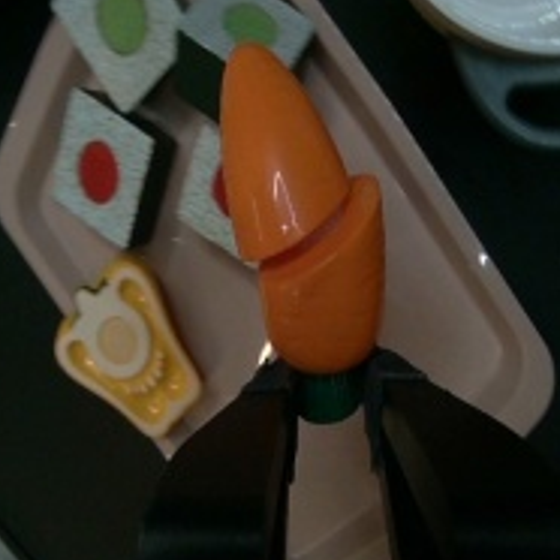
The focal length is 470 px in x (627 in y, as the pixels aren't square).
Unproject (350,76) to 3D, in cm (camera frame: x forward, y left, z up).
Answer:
(17.2, -2.6, 5.5)

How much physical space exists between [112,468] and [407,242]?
167 millimetres

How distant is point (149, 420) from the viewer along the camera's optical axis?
20.9 cm

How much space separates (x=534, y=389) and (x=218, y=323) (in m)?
0.130

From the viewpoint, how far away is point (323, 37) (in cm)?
17.2

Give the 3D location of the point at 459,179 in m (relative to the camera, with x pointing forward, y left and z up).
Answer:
(0.180, -0.068, 0.029)

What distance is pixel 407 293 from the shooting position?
0.191m

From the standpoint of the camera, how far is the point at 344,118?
0.605 feet

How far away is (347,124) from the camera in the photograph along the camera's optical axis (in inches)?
7.28

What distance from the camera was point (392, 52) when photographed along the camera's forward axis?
0.179 meters

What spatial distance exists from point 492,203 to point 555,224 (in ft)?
0.078

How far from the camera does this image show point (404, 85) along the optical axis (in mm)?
179

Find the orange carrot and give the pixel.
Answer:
[305,215]

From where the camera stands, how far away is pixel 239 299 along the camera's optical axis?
0.207 m

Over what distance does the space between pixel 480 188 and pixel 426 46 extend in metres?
0.044
